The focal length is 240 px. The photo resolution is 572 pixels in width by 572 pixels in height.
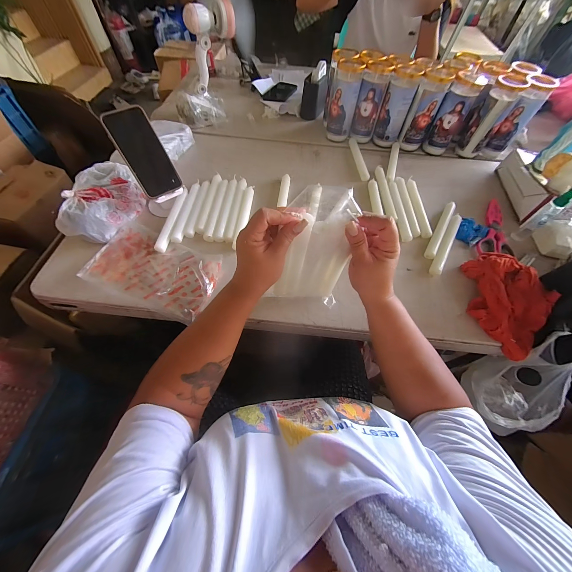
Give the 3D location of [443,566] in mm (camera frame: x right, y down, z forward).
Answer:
(92, 164, 142)

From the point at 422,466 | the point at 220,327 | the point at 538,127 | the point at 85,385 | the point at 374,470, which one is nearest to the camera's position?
the point at 374,470

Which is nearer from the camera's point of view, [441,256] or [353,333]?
[353,333]

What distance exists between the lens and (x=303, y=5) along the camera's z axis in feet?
3.026

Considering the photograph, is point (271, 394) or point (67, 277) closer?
point (67, 277)

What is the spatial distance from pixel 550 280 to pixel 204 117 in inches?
39.14

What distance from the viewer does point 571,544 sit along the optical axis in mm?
182

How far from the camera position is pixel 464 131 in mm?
725

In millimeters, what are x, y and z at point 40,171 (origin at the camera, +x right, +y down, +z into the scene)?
(-1242, -581, 1231)

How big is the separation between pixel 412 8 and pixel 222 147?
1.009m

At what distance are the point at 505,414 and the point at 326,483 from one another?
1.519 ft

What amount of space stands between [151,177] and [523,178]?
0.897 metres

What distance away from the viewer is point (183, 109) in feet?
2.486

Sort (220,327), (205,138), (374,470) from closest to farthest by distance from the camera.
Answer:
(374,470) < (220,327) < (205,138)

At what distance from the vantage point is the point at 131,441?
0.254 metres

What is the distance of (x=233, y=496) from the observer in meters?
0.202

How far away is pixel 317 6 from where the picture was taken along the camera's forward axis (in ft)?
3.015

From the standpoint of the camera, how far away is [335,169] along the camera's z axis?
27.12 inches

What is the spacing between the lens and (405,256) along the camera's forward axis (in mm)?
539

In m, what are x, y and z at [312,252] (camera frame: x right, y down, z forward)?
(0.038, -0.048, 0.347)

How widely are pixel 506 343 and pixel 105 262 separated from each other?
2.591 ft

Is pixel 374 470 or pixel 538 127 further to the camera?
pixel 538 127

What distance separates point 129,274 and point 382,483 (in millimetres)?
516
